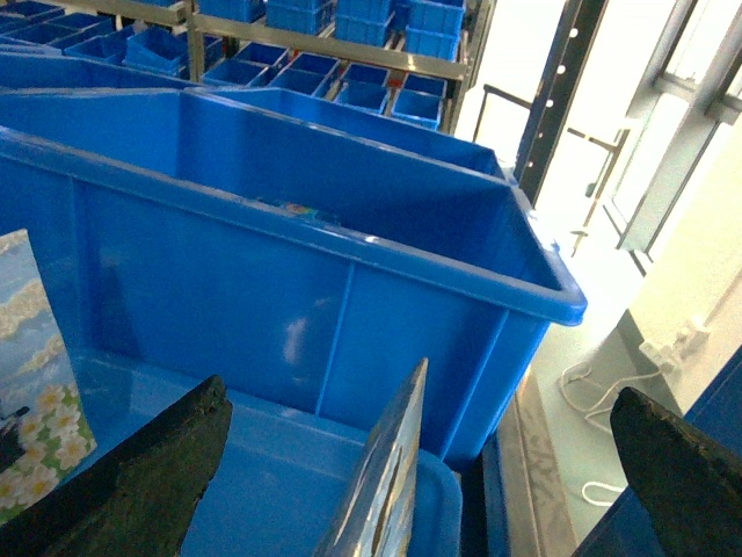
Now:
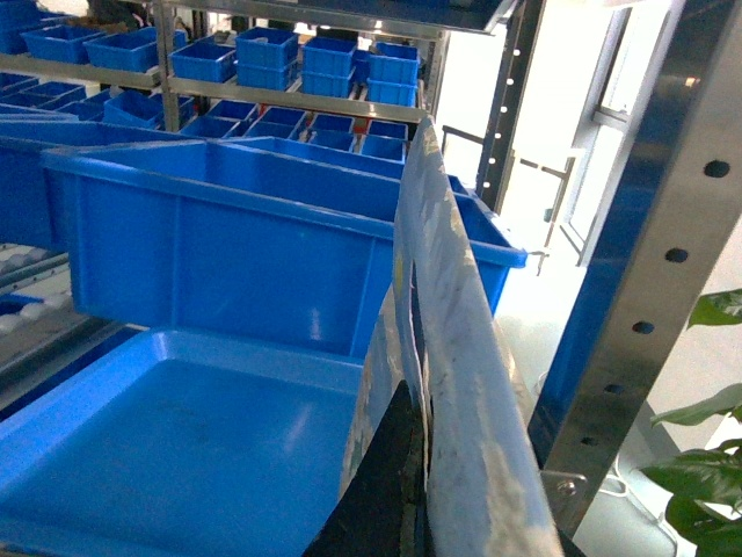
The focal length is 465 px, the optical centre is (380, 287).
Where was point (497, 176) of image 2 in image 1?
[543, 156]
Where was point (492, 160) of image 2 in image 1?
[539, 135]
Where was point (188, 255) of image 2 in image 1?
[98, 259]
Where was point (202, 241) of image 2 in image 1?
[114, 243]
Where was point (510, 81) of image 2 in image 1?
[574, 33]
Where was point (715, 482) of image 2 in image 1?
out of view
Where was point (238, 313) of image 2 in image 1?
[169, 340]
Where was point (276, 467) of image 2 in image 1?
out of view
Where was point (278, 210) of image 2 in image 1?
[215, 209]
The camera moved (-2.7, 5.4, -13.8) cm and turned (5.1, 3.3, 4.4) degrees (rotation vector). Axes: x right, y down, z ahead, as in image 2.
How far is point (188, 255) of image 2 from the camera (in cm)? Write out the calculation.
Match in image 1: (98, 259)
Lens distortion: small
Corrected for the turn = (98, 259) rotated by (-5.1, -3.3, -4.4) degrees = (60, 324)
Shift in x = 60 - 188 = -128 px
Pixels from centre = 60 - 380 = -320 px
Depth = (focal length * move right - pixels from centre * move ahead) / shift = (465 * (-2.7) - (-320) * (-13.8)) / (-128) = (-1255.5 - 4416) / (-128) = -5671.5 / (-128) = 44.3 cm
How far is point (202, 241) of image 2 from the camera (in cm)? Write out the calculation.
Match in image 1: (114, 243)
Lens distortion: small
Corrected for the turn = (114, 243) rotated by (-5.1, -3.3, -4.4) degrees = (77, 306)
Shift in x = 77 - 202 = -125 px
Pixels from centre = 77 - 380 = -303 px
Depth = (focal length * move right - pixels from centre * move ahead) / shift = (465 * (-2.7) - (-303) * (-13.8)) / (-125) = (-1255.5 - 4181.4) / (-125) = -5436.9 / (-125) = 43.5 cm
